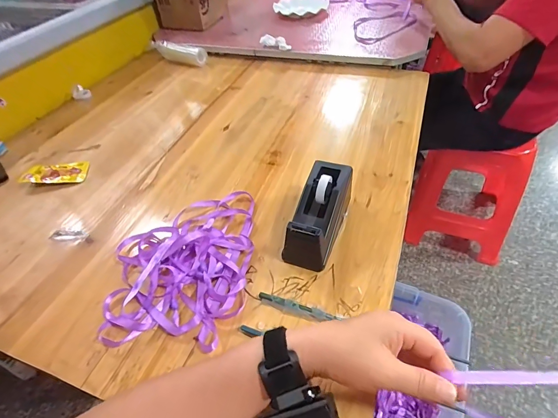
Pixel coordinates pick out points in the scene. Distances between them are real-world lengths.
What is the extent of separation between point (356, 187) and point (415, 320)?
59.1 centimetres

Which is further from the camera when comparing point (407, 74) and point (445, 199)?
point (445, 199)

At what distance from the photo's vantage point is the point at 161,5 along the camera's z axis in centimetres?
105.2

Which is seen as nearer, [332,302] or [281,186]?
[332,302]

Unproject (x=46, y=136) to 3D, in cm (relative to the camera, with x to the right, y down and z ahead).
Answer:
(-55.0, -17.3, 79.8)

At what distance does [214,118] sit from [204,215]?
0.308 metres

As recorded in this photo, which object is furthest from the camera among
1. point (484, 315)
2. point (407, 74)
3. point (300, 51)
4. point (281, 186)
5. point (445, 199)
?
point (445, 199)

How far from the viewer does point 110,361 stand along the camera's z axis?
387mm

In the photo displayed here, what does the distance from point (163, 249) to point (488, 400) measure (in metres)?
1.036

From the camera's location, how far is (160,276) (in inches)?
17.60

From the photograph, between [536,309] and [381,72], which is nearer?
[381,72]

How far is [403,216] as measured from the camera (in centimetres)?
50.4

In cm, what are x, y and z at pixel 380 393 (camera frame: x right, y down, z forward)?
(24.5, 44.5, 81.1)

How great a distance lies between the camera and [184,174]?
61.0 cm

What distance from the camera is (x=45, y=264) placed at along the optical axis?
498 mm

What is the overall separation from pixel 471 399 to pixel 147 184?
106.3 cm

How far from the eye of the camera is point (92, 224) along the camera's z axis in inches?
22.41

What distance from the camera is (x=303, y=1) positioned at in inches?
45.50

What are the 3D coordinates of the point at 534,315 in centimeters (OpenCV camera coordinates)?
(85.8, 35.6, 113.1)

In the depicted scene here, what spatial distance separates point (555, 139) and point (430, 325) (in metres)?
1.477

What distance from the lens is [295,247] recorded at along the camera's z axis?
43.7 cm

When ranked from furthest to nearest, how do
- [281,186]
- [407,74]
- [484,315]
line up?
[484,315], [407,74], [281,186]

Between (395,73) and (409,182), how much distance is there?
407 mm
